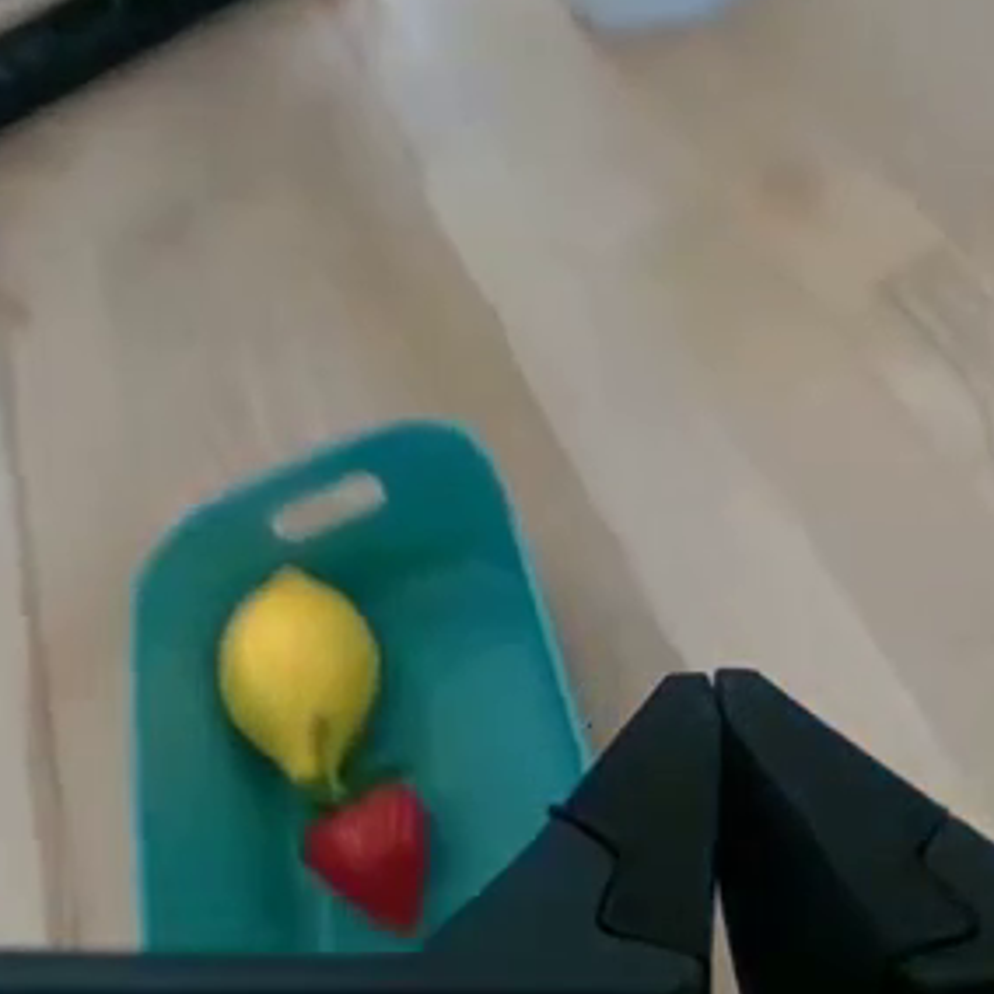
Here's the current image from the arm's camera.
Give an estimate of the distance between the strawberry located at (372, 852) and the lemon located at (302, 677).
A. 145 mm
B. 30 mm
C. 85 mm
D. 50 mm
D.
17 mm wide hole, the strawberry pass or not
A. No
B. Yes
A.
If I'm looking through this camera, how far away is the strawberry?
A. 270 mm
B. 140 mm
A.
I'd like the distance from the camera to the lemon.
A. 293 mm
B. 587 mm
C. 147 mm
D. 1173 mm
A.
